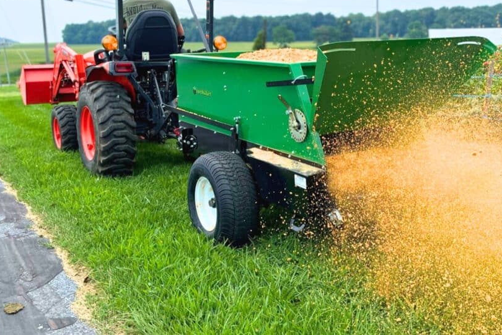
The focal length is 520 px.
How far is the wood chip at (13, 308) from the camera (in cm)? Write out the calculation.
Opposite edges: (3, 309), (23, 307)
Real span ~ 12.2 cm
Span in the image = sqrt((23 - 3)**2 + (309 - 307)**2) = 20 px
Distance from the camera = focal length * real span / span in the image = 520 * 12.2 / 20 = 317.2 cm
